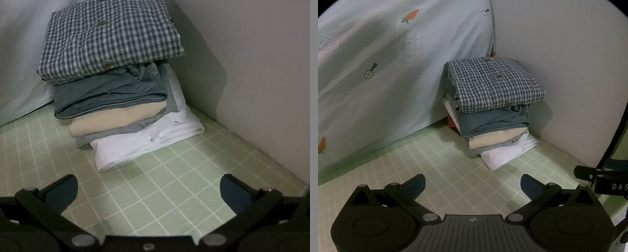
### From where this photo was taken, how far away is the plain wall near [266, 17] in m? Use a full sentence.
The z-distance from the camera to the plain wall near [266, 17] is 0.272 metres.

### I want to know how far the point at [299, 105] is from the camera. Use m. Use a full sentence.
From the lens, the point at [299, 105] is about 0.292 metres away.

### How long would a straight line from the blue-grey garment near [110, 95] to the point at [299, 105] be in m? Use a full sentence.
As the crow flies, the blue-grey garment near [110, 95] to the point at [299, 105] is 0.324 metres.

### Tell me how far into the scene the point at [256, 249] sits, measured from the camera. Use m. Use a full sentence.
The point at [256, 249] appears at a camera distance of 0.048 metres.

